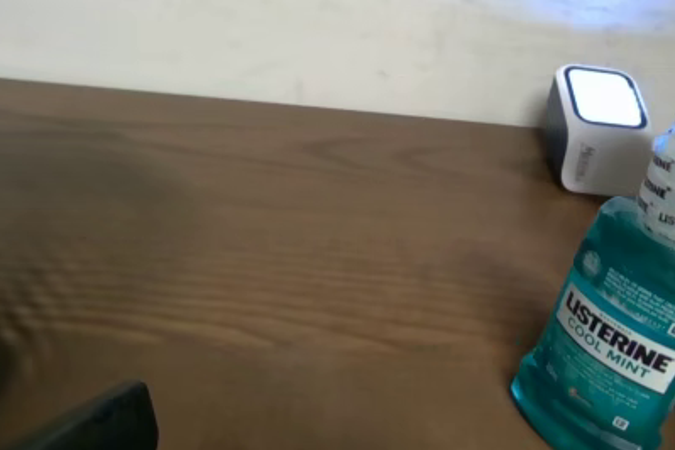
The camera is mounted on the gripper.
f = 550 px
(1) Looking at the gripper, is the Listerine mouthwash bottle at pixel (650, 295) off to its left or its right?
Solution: right
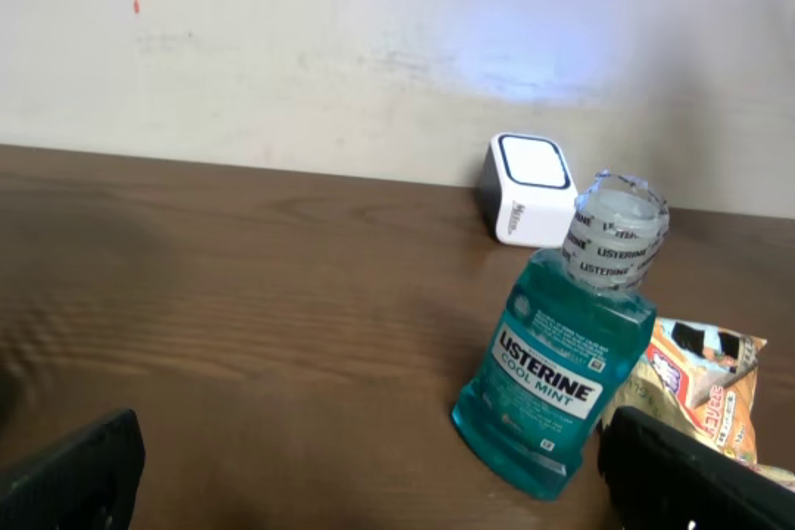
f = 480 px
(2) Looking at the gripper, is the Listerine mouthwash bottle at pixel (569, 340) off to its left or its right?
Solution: right
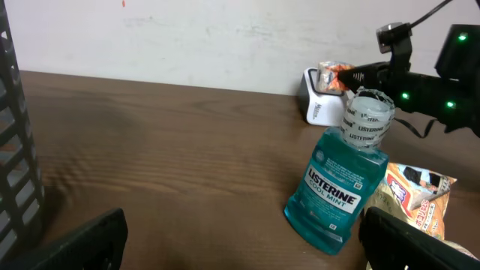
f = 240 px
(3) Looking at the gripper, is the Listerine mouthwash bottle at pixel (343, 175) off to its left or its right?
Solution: right
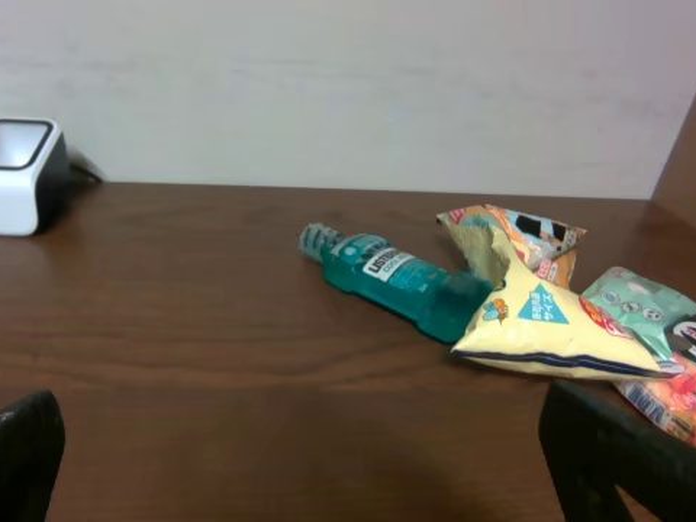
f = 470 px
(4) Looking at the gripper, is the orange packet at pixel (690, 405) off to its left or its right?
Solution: right
